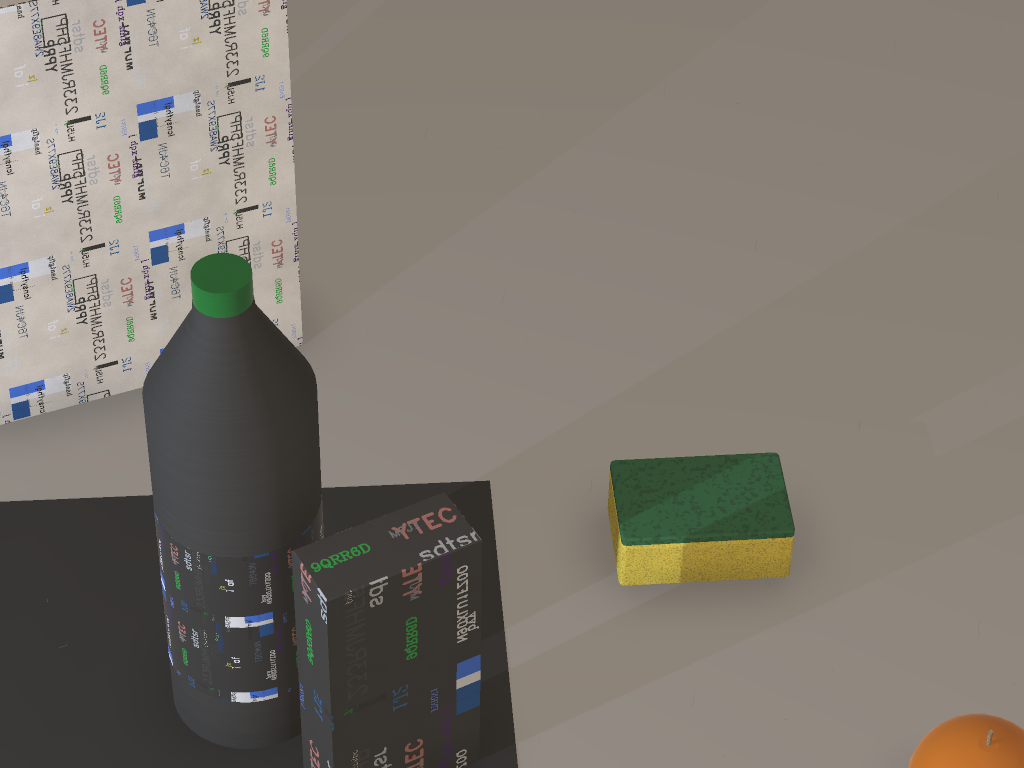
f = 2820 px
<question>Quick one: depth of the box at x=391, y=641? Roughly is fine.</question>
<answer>1.4 meters</answer>
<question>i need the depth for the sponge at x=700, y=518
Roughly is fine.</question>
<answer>1.6 meters</answer>
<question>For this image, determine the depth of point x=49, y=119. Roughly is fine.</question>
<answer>1.6 meters</answer>
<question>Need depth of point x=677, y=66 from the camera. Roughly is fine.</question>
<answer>2.0 meters</answer>
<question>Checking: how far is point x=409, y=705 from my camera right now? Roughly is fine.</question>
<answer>1.5 meters</answer>
